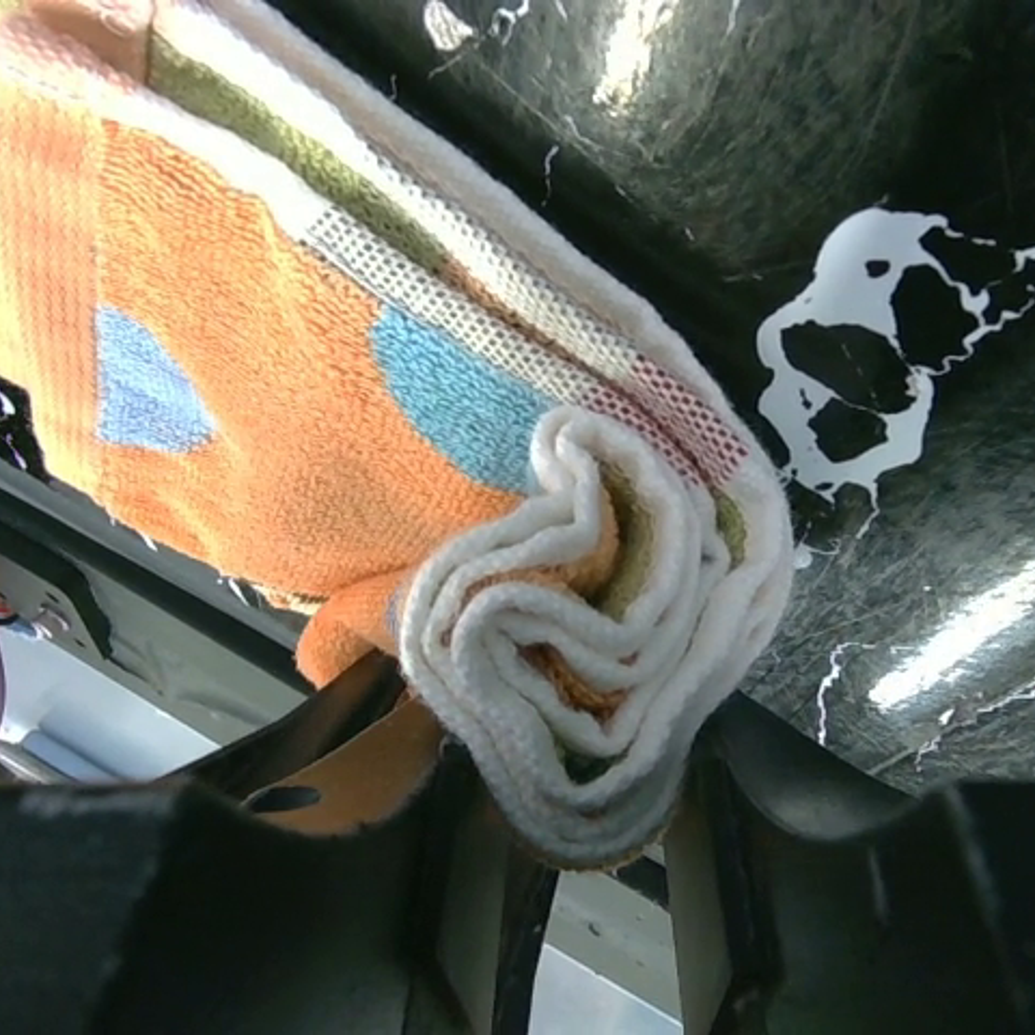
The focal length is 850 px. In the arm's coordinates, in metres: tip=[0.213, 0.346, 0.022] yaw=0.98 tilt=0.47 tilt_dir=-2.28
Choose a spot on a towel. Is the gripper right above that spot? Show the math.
Towel: pixel (294, 339)
Where the gripper would land: (619, 577)
Offset right in the picture ≈ -0.042 m
Offset up in the picture ≈ 0.052 m
Picture right, in the arm's axes = (cos(yaw), sin(yaw)) = (cos(0.98), sin(0.98)) = (0.557, 0.830)
Picture up, in the arm's axes = (-sin(yaw), cos(yaw)) = (-0.830, 0.557)
Move = offset right · picture right + offset up · picture up = -0.042 · (0.557, 0.830) + 0.052 · (-0.830, 0.557) = (-0.067, -0.006) m
New position = tip + move = (0.213, 0.346) + (-0.067, -0.006) = (0.146, 0.340) m
Length of the move = √((-0.067)² + (-0.006)²) = 0.067 m
Lined up (within 0.02 m)? 0.067 ≥ 0.02, so no
